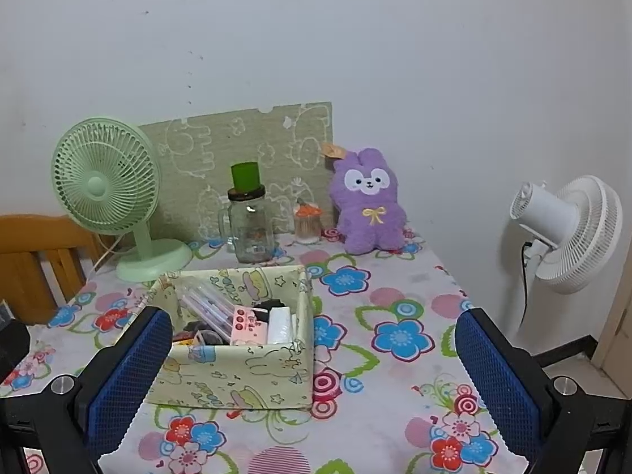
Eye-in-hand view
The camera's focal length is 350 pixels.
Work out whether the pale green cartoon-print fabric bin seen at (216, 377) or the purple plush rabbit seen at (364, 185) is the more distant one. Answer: Probably the purple plush rabbit.
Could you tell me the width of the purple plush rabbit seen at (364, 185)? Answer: Close to 11.8 centimetres.
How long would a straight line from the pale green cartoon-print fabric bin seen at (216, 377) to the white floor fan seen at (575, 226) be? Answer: 75.3 centimetres or so.
